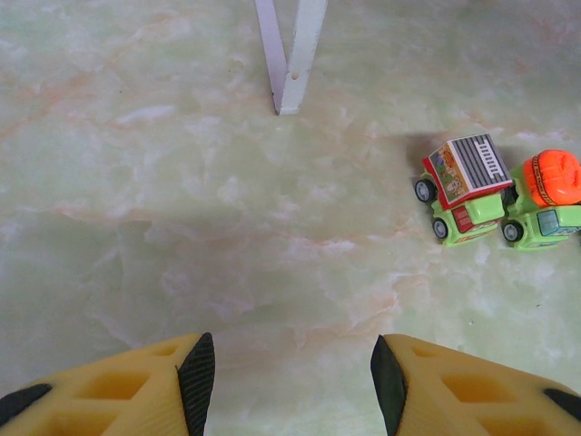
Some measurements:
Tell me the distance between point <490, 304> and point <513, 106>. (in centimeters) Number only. 13.7
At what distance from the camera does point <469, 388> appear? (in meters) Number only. 0.071
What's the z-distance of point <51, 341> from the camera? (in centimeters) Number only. 15.1
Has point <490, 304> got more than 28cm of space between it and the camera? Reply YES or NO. NO.
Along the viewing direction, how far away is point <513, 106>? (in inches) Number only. 9.3
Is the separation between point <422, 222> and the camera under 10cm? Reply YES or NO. NO.
